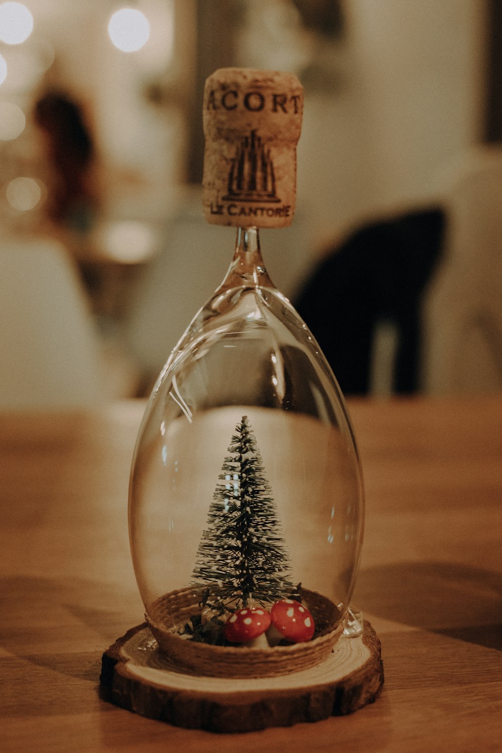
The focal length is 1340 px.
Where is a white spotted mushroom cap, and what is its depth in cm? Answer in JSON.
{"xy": [246, 624], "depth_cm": 41.8}
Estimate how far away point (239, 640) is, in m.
0.421
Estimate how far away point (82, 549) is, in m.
0.572
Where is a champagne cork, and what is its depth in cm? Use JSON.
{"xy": [250, 147], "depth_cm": 41.6}
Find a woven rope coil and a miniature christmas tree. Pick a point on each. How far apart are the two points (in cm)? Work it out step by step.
Woven rope coil: pixel (242, 655), depth: about 41.0 cm
Miniature christmas tree: pixel (242, 533), depth: about 43.4 cm
Offset across the image: about 3.5 cm
Depth offset = 43.4 - 41.0 = 2.4 cm
Distance = sqrt(offset across the image^2 + depth offset^2) = sqrt(3.5^2 + 2.4^2) = 4.2 cm
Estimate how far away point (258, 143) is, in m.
0.416
